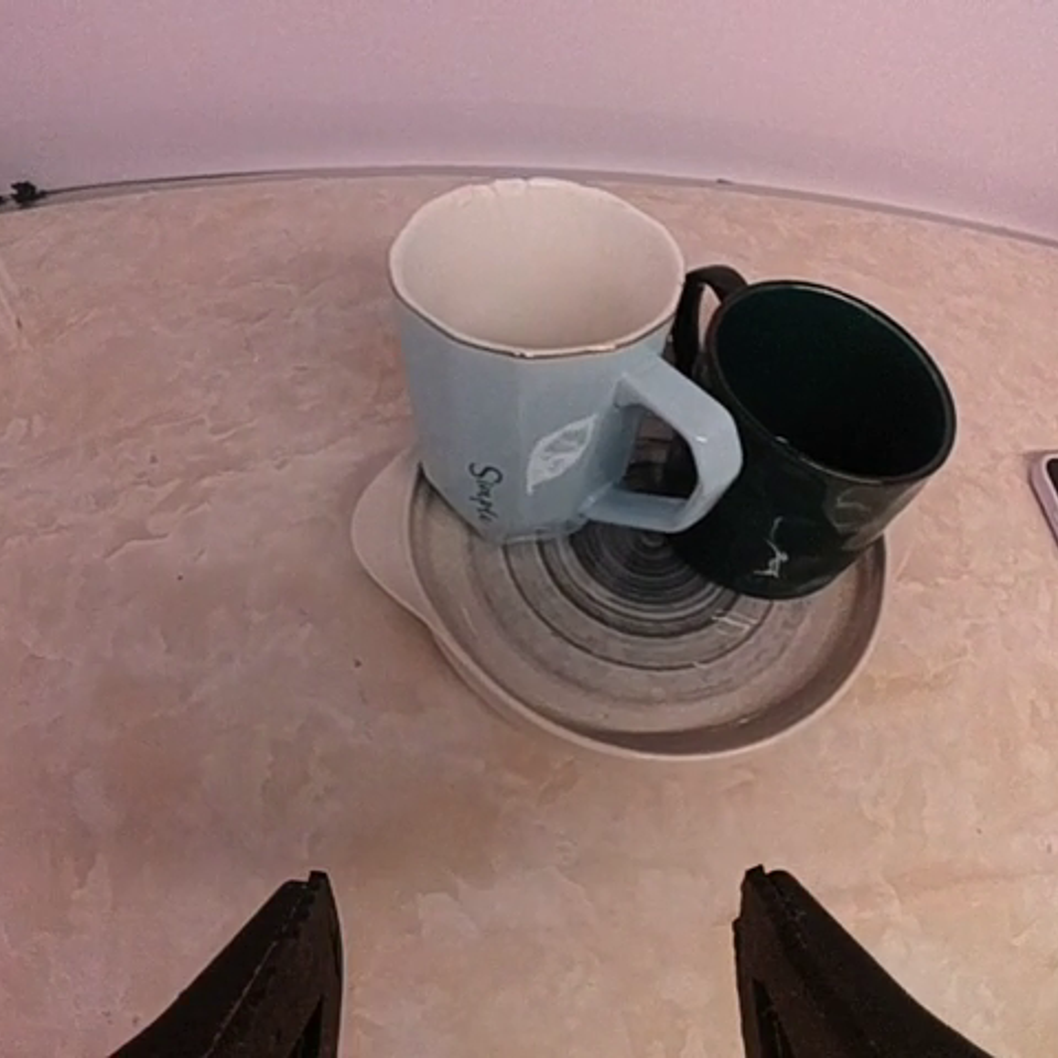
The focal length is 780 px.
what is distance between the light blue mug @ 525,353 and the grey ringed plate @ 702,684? The estimated distance from the grey ringed plate to the light blue mug @ 525,353 is 13.9 cm.
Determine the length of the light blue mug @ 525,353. Taking its longest dimension, the light blue mug @ 525,353 measures about 11.3 cm.
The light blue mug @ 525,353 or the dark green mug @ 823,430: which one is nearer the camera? Out of the light blue mug @ 525,353 and the dark green mug @ 823,430, closest to the camera is the light blue mug.
